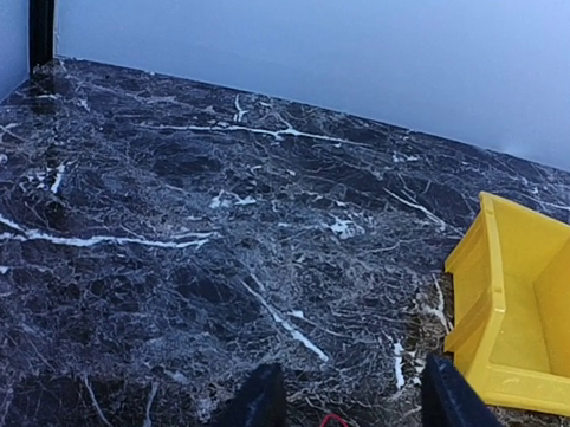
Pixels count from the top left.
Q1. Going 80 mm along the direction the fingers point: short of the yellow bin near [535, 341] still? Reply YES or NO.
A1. YES

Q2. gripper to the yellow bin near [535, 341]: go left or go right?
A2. Looks like right.

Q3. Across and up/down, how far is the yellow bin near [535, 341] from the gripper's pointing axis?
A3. Move 169 mm right and 188 mm down.

